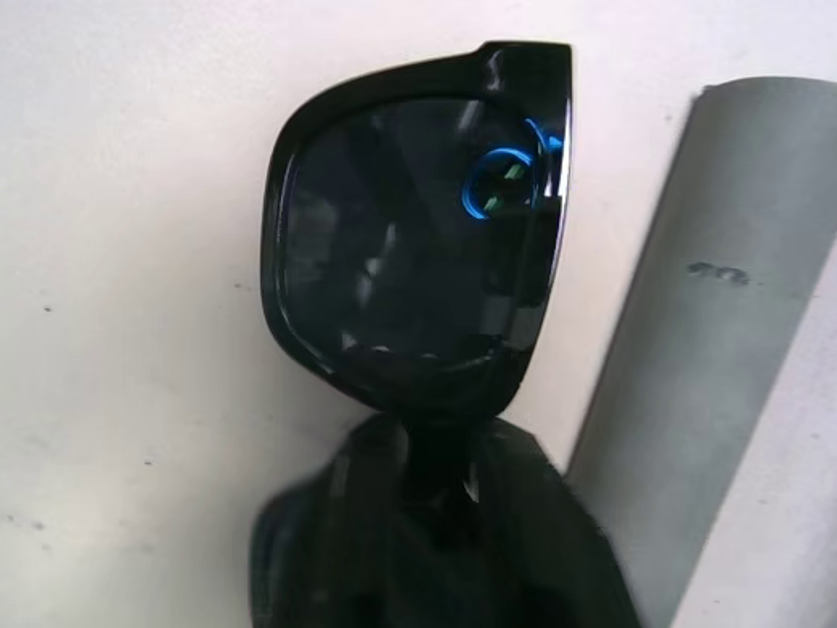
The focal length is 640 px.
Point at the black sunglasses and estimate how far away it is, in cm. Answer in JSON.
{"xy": [408, 241], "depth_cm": 11.2}
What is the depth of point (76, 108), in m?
0.106
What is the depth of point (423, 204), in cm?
11.0
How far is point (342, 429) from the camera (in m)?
0.133
